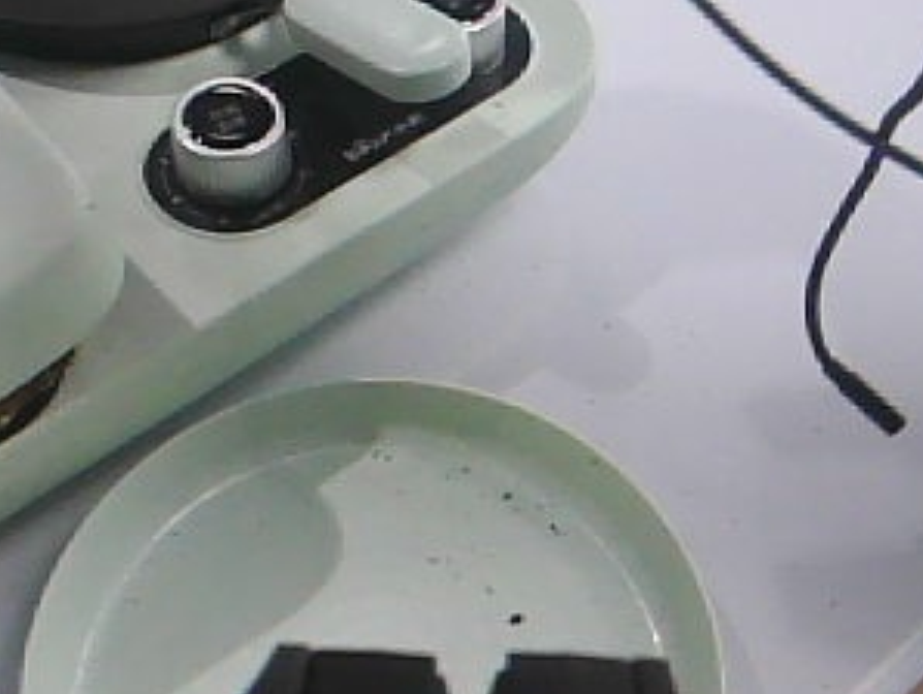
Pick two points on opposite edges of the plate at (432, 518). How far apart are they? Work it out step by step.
Physical span ≈ 18.0 cm
Opposite edges: (25, 660), (673, 537)
Span in pixels = √((673 - 25)² + (660 - 537)²) = 660 px
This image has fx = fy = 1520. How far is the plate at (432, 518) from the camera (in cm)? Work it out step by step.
Depth = focal length × physical span / span in pixels = 1520 × 18.0 / 660 = 41.5 cm
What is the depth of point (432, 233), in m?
0.470
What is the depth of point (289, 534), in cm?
44.1
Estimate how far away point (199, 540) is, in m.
0.437
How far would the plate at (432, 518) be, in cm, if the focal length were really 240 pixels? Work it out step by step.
Depth = focal length × physical span / span in pixels = 240 × 18.0 / 660 = 6.5 cm
